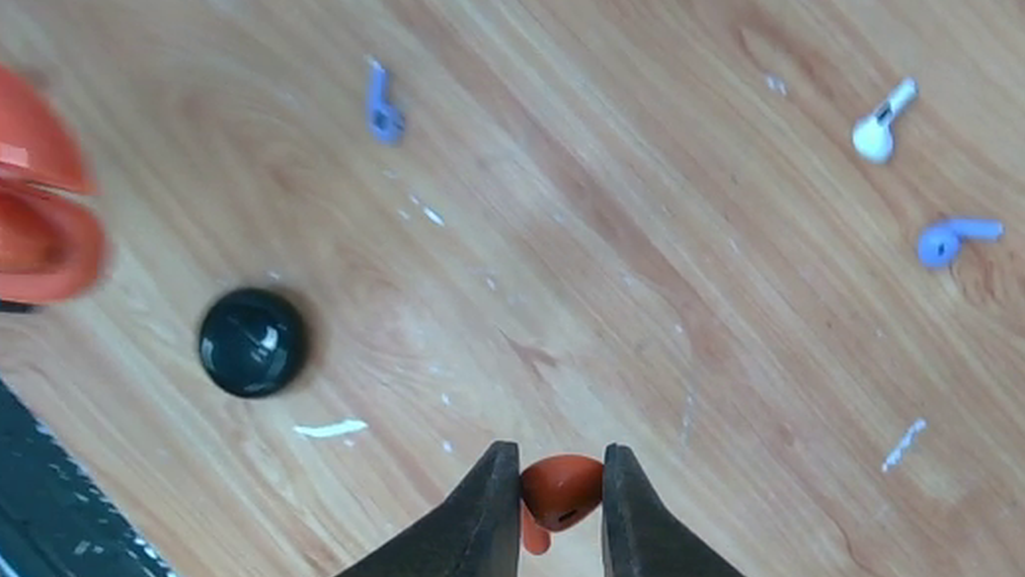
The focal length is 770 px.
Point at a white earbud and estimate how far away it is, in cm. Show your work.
Position in the image: (871, 133)
Endpoints: (865, 159), (893, 91)
Span in pixels = √((893 − 865)² + (159 − 91)²) = 74 px
Real span ≈ 2.7 cm
Depth = focal length × real span ÷ span in pixels = 770 × 2.7 ÷ 74 = 28.1 cm
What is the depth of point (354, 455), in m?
0.35
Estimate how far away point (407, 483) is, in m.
0.35
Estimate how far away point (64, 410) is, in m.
0.36
